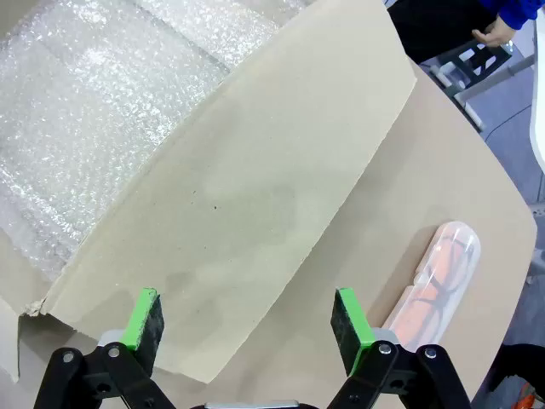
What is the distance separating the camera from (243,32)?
25.6 cm

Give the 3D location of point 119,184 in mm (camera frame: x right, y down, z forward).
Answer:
(-119, -20, 219)

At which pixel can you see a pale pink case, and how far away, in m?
(440, 276), 0.287 m

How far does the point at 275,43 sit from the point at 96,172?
0.538ft

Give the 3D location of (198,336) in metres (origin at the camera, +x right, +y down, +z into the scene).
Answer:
(-0.047, 0.080, 0.181)

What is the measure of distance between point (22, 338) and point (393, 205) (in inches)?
14.47

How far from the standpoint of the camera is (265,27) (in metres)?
0.258

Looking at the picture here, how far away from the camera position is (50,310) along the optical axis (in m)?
0.120

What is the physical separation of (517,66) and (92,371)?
192.6cm

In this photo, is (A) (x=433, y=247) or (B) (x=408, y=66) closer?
(B) (x=408, y=66)

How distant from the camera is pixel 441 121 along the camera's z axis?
0.313 m

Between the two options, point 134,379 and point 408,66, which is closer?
point 134,379

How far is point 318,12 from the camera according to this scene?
17.6cm

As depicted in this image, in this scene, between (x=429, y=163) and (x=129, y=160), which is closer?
(x=129, y=160)

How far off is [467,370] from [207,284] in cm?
34.3

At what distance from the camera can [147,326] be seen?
0.104 meters

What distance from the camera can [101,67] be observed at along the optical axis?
223mm

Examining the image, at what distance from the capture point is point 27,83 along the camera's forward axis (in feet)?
0.662
